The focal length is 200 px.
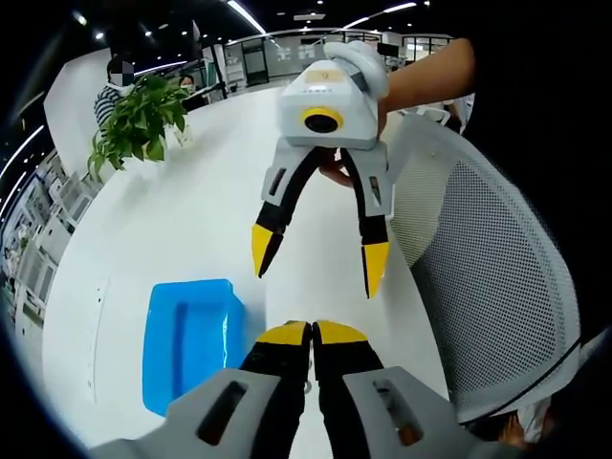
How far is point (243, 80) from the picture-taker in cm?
461.2

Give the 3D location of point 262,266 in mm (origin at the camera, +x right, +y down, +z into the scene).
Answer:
(-44, 33, 180)

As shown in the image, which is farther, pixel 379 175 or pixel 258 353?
pixel 379 175

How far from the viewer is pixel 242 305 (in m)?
0.226

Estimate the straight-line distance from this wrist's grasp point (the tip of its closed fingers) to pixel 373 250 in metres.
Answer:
0.076

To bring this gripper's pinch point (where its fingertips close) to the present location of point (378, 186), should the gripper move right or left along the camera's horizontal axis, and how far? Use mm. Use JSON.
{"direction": "right", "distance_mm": 52}

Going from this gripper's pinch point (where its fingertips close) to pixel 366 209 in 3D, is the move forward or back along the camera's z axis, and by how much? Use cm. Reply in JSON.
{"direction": "forward", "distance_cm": 4.2}

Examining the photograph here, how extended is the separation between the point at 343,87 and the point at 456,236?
0.230 meters

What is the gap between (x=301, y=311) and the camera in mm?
227

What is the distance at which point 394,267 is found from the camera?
25.4cm

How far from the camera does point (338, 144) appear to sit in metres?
0.155

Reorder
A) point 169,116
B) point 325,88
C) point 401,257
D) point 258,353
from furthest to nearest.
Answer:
point 169,116, point 401,257, point 325,88, point 258,353

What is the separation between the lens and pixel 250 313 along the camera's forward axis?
0.228 meters

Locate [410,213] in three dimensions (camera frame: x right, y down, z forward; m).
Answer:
(0.162, -0.027, 0.301)

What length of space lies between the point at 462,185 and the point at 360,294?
20.1cm

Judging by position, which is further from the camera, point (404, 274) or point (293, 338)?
point (404, 274)

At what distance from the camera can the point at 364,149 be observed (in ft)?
0.516

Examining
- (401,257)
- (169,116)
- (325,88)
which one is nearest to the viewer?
(325,88)

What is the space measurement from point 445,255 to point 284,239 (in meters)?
0.234

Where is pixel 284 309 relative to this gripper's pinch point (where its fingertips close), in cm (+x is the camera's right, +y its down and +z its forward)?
(-3.5, 3.6, 11.4)

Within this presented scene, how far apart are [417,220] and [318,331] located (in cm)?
25.8

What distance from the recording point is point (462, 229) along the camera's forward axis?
21.0 cm

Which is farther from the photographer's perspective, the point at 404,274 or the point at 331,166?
the point at 404,274

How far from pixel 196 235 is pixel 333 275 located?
24.8 centimetres

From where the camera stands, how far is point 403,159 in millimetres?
309

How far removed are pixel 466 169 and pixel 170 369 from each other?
470mm

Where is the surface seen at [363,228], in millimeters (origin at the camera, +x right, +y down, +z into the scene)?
(43, -2, 161)
